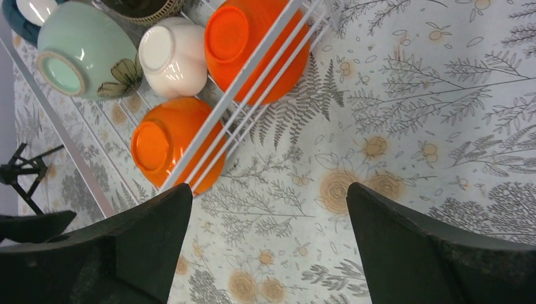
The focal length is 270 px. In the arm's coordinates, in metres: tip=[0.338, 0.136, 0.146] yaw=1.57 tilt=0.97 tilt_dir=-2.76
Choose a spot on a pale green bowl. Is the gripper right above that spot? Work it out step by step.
Pale green bowl: at (88, 61)
Going straight down, the gripper lands at: (338, 172)
Error right in the picture ≈ -0.245 m
Error up in the picture ≈ 0.121 m
Picture right, in the arm's axes = (cos(yaw), sin(yaw)) = (cos(1.57), sin(1.57)) = (0.001, 1.000)
Picture up, in the arm's axes = (-sin(yaw), cos(yaw)) = (-1.000, 0.001)
Move = error right × picture right + error up × picture up = -0.245 × (0.001, 1.000) + 0.121 × (-1.000, 0.001) = (-0.121, -0.245) m
New position = tip + move = (0.338, 0.136) + (-0.121, -0.245) = (0.217, -0.109) m
Length of the move = √((-0.121)² + (-0.245)²) = 0.273 m
Lined up (within 0.02 m)? 0.273 ≥ 0.02, so no
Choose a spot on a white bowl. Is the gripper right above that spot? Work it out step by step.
White bowl: at (172, 44)
Going straight down, the gripper lands at: (338, 172)
Error right in the picture ≈ -0.156 m
Error up in the picture ≈ 0.135 m
Picture right, in the arm's axes = (cos(yaw), sin(yaw)) = (cos(1.57), sin(1.57)) = (0.001, 1.000)
Picture up, in the arm's axes = (-sin(yaw), cos(yaw)) = (-1.000, 0.001)
Move = error right × picture right + error up × picture up = -0.156 × (0.001, 1.000) + 0.135 × (-1.000, 0.001) = (-0.135, -0.156) m
New position = tip + move = (0.338, 0.136) + (-0.135, -0.156) = (0.203, -0.020) m
Length of the move = √((-0.135)² + (-0.156)²) = 0.206 m
Lined up (within 0.02 m)? 0.206 ≥ 0.02, so no
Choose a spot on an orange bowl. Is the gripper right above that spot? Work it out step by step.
Orange bowl: at (168, 128)
Going straight down, the gripper lands at: (338, 172)
Error right in the picture ≈ -0.152 m
Error up in the picture ≈ 0.046 m
Picture right, in the arm's axes = (cos(yaw), sin(yaw)) = (cos(1.57), sin(1.57)) = (0.001, 1.000)
Picture up, in the arm's axes = (-sin(yaw), cos(yaw)) = (-1.000, 0.001)
Move = error right × picture right + error up × picture up = -0.152 × (0.001, 1.000) + 0.046 × (-1.000, 0.001) = (-0.046, -0.152) m
New position = tip + move = (0.338, 0.136) + (-0.046, -0.152) = (0.292, -0.016) m
Length of the move = √((-0.046)² + (-0.152)²) = 0.159 m
Lined up (within 0.02 m)? 0.159 ≥ 0.02, so no
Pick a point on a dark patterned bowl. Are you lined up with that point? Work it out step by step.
Dark patterned bowl: at (144, 17)
Going straight down, the gripper lands at: (338, 172)
Error right in the picture ≈ -0.199 m
Error up in the picture ≈ 0.173 m
Picture right, in the arm's axes = (cos(yaw), sin(yaw)) = (cos(1.57), sin(1.57)) = (0.001, 1.000)
Picture up, in the arm's axes = (-sin(yaw), cos(yaw)) = (-1.000, 0.001)
Move = error right × picture right + error up × picture up = -0.199 × (0.001, 1.000) + 0.173 × (-1.000, 0.001) = (-0.173, -0.199) m
New position = tip + move = (0.338, 0.136) + (-0.173, -0.199) = (0.165, -0.063) m
Length of the move = √((-0.173)² + (-0.199)²) = 0.264 m
Lined up (within 0.02 m)? 0.264 ≥ 0.02, so no
